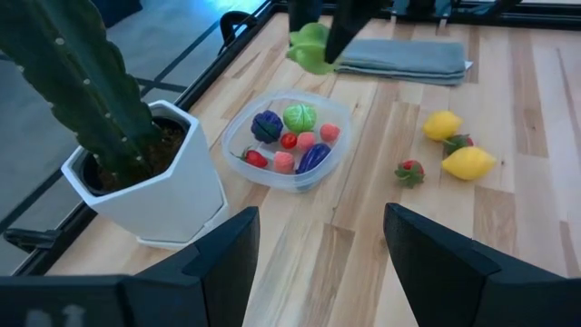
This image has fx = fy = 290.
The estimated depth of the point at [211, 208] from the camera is 365 mm.
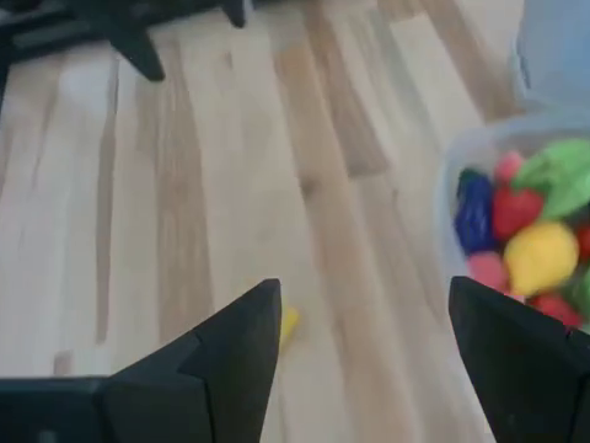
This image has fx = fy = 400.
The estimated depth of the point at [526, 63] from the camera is 329 mm.
